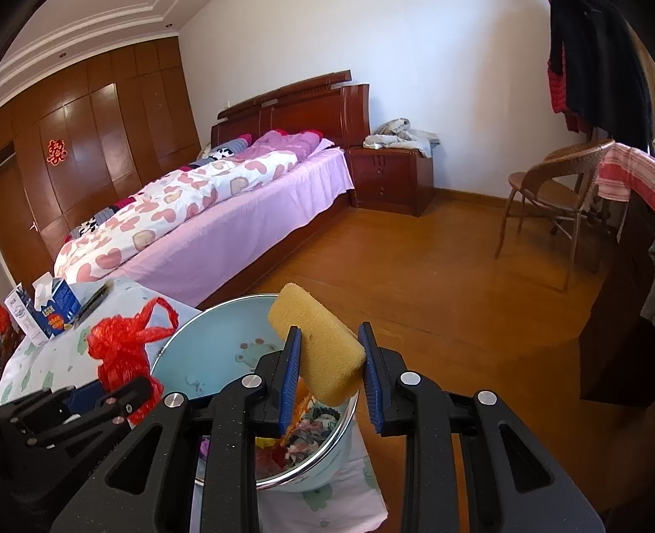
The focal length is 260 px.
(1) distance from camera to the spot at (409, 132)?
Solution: Roughly 1.55 meters.
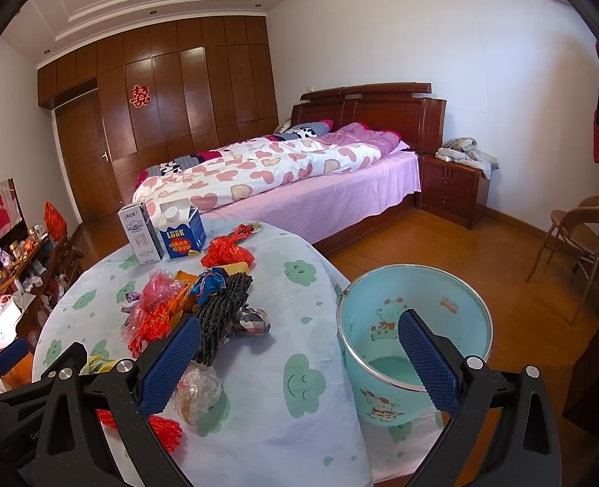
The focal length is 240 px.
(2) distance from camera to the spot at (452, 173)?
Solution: Roughly 1.49 meters.
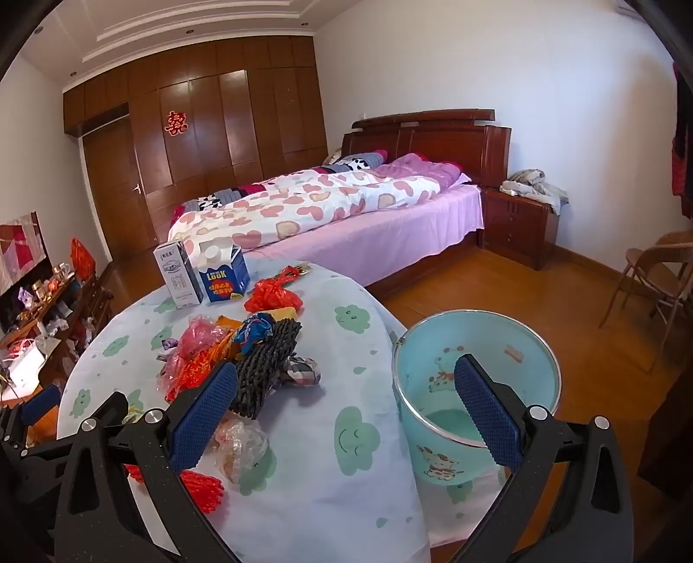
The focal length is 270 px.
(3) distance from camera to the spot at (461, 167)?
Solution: Roughly 1.79 meters.
